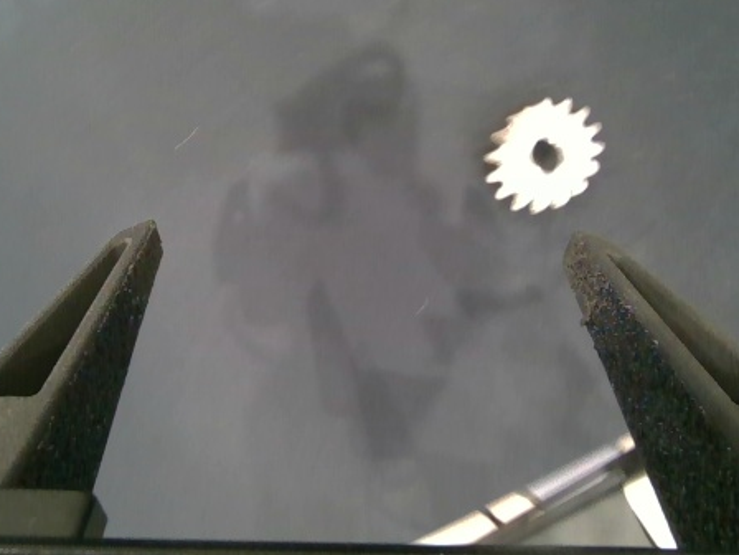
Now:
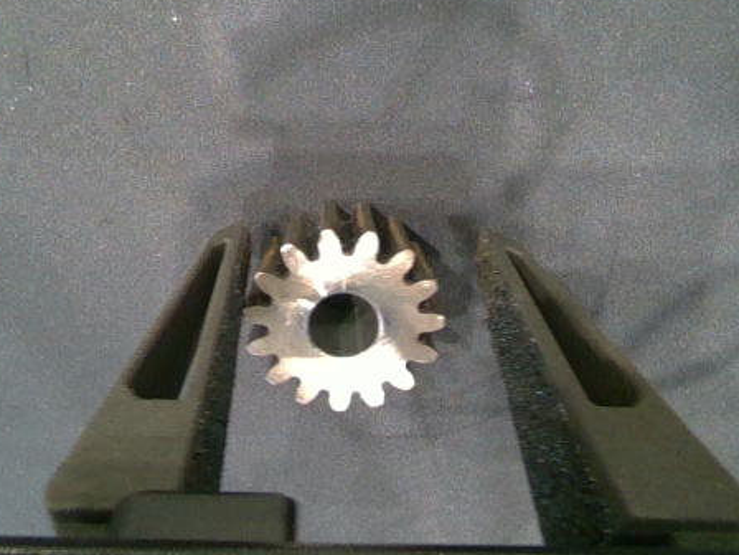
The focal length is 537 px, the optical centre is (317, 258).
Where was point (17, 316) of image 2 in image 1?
[339, 111]
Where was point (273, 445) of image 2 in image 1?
[447, 240]
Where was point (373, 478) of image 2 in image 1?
[495, 280]
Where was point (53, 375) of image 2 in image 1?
[341, 155]
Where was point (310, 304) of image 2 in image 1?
[537, 137]
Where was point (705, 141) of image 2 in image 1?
[734, 129]
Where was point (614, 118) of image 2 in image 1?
[695, 102]
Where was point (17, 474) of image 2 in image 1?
[283, 216]
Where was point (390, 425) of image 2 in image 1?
[518, 247]
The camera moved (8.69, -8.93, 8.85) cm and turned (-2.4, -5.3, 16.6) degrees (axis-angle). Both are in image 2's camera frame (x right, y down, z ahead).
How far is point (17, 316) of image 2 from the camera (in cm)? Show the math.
Match in image 1: (339, 111)
Lens distortion: small
Without the rotation = (339, 111) rotated by (2.4, 5.3, -16.6) degrees = (342, 79)
Disparity in x = 342 - 17 = 325 px
Pixels from centre = 342 - 317 = 25 px
Depth = (focal length · move right - pixels from centre · move ahead) / disparity = (537 · 8.69 - 25 · 8.85) / 325 = (4666.53 - 221.25) / 325 = 4445.28 / 325 = 13.7 cm
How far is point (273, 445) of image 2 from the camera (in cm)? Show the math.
Match in image 1: (447, 240)
Lens distortion: small
Without the rotation = (447, 240) rotated by (2.4, 5.3, -16.6) degrees = (487, 172)
Disparity in y = 172 - 445 = -273 px
Pixels from centre = 172 - 258 = -86 px
Depth = (focal length · move down - pixels from centre · move ahead) / disparity = (537 · (-8.93) - (-86) · 8.85) / (-273) = (-4795.41 - (-761.1)) / (-273) = -4034.31 / (-273) = 14.8 cm
